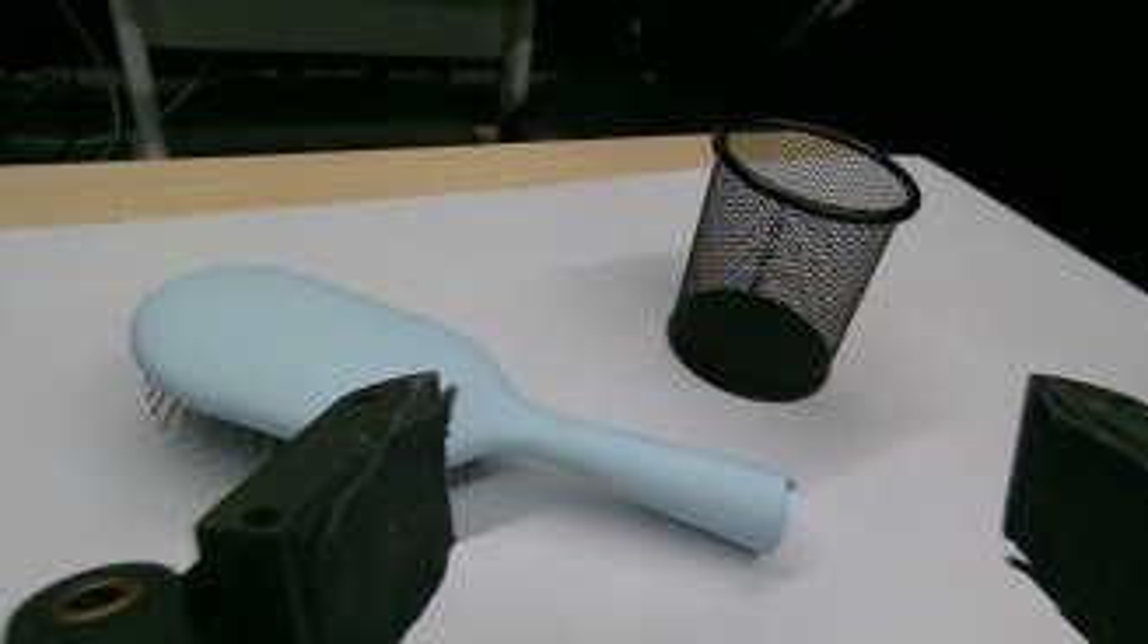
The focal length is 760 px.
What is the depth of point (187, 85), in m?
1.75
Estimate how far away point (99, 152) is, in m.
1.49
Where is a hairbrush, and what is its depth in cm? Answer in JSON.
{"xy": [257, 341], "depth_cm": 23.6}
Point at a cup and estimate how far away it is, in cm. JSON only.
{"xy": [782, 243], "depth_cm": 30.0}
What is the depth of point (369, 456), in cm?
7.8
